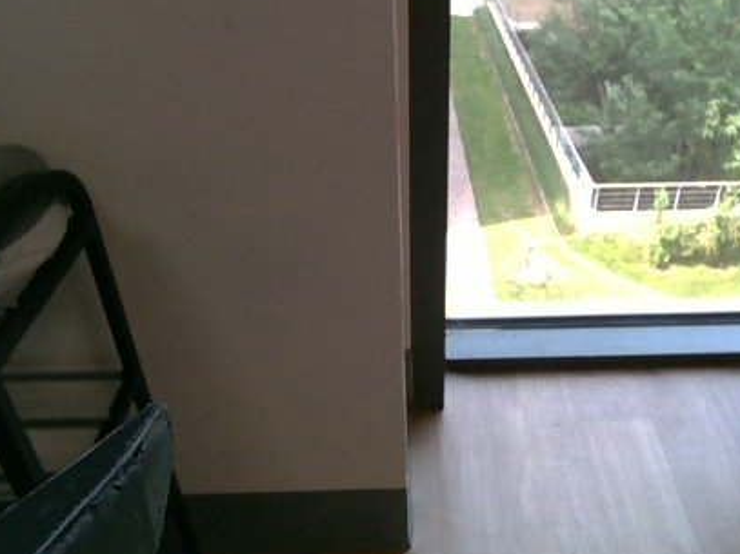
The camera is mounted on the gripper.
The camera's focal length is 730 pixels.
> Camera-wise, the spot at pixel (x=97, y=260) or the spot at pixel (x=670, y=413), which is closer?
The spot at pixel (x=97, y=260)
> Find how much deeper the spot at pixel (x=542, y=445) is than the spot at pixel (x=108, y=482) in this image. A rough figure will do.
93cm
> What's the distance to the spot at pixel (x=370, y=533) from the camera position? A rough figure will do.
88cm
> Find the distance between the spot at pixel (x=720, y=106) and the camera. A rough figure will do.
98cm
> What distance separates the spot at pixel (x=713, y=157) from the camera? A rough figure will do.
103cm
